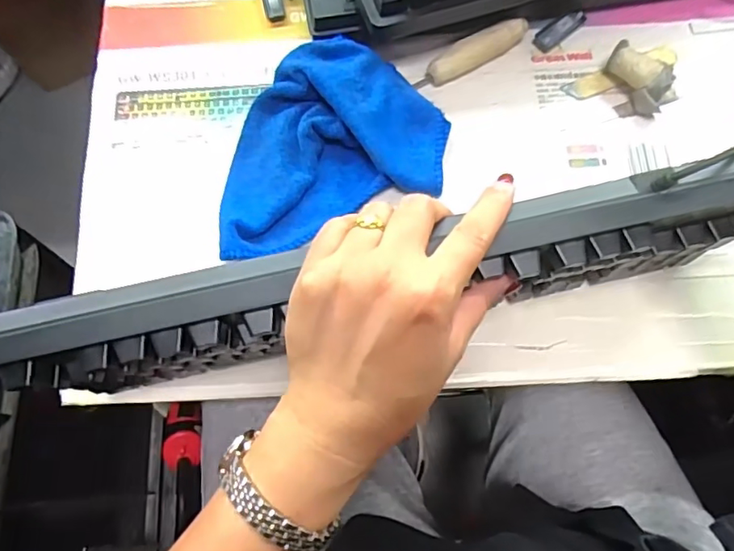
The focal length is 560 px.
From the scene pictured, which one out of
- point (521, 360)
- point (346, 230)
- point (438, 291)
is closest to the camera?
point (438, 291)

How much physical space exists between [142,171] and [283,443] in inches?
11.71

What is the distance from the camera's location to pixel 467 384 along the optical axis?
404 millimetres

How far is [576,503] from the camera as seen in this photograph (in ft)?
1.555

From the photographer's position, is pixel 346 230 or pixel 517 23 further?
pixel 517 23

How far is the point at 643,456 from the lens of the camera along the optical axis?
0.496m

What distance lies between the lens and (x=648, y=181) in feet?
0.973

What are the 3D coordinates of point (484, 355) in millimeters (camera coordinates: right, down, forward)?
(86, 58, 408)

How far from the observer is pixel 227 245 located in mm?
411

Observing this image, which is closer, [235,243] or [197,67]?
[235,243]

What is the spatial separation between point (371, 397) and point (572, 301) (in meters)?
0.219

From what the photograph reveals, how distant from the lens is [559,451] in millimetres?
512

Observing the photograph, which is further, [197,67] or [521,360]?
[197,67]

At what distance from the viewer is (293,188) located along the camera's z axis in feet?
1.404

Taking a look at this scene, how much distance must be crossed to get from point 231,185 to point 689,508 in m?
0.460

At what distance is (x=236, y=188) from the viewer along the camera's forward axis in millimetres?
436

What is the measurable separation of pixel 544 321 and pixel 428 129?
171mm

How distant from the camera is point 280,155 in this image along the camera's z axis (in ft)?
1.432

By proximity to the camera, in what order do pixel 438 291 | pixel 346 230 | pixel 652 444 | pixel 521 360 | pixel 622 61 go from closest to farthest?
pixel 438 291
pixel 346 230
pixel 521 360
pixel 622 61
pixel 652 444

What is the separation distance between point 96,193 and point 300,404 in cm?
29.2

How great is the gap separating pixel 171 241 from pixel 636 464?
0.441m

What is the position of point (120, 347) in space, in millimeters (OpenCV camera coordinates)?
(-124, 36, 287)

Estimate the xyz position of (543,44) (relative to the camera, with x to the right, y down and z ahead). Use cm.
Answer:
(15.0, -19.7, 47.7)
